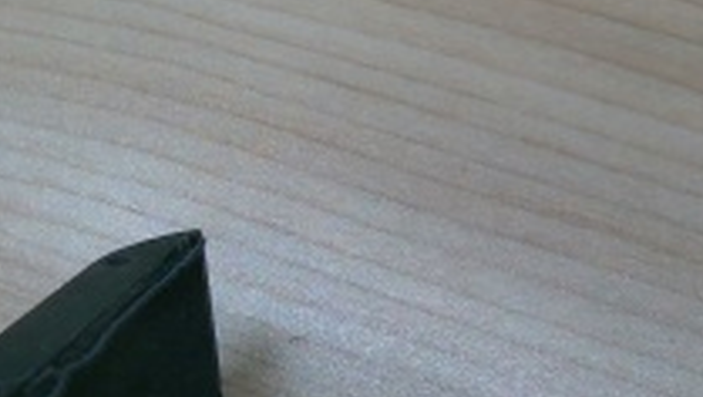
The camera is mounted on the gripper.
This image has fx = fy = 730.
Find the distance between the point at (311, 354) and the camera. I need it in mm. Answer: 106 millimeters
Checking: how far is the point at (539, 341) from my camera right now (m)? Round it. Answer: 0.10 meters
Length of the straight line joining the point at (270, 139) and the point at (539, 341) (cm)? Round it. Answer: 5 centimeters
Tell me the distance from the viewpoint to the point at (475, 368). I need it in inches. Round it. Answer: 4 inches
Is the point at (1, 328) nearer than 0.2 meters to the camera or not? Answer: yep
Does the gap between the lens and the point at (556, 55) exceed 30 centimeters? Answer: nope
